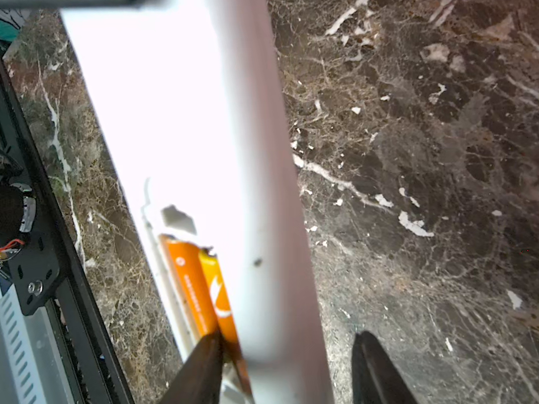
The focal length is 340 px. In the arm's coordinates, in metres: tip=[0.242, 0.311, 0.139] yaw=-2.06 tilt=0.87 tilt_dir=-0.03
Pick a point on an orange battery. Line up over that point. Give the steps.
Orange battery: at (203, 313)
Going straight down, the gripper lands at: (280, 351)
Gap right in the picture ~ -0.010 m
Gap up in the picture ~ 0.010 m
Picture right, in the arm's axes = (cos(yaw), sin(yaw)) = (cos(-2.06), sin(-2.06)) = (-0.470, -0.883)
Picture up, in the arm's axes = (-sin(yaw), cos(yaw)) = (0.883, -0.470)
Move = gap right * picture right + gap up * picture up = -0.010 * (-0.470, -0.883) + 0.010 * (0.883, -0.470) = (0.014, 0.004) m
Goal = tip + move = (0.242, 0.311) + (0.014, 0.004) = (0.256, 0.315) m
Length of the move = sqrt(0.014**2 + 0.004**2) = 0.015 m
Lined up to begin with (within 0.02 m)? 0.015 < 0.02, so yes
